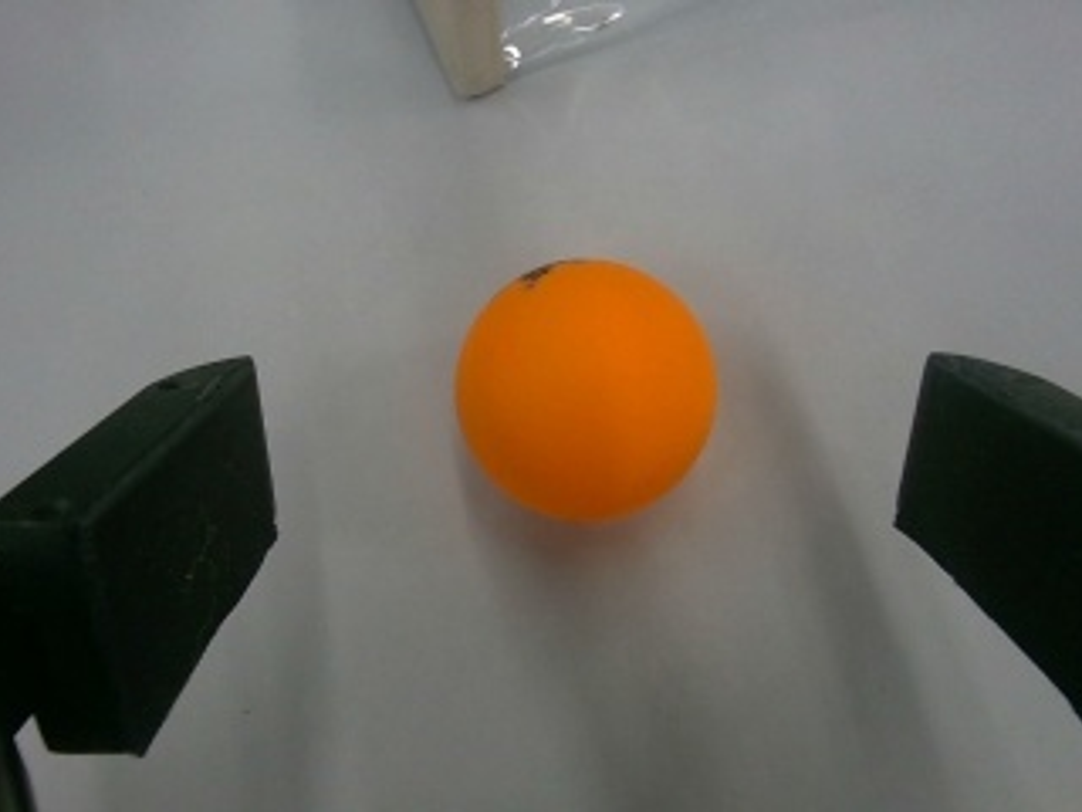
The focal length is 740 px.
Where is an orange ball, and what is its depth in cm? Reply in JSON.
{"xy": [586, 387], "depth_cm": 10.0}
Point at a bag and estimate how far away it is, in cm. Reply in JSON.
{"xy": [475, 52], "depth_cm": 15.0}
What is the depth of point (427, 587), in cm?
13.0
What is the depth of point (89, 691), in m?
0.06
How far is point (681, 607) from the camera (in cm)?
12.2
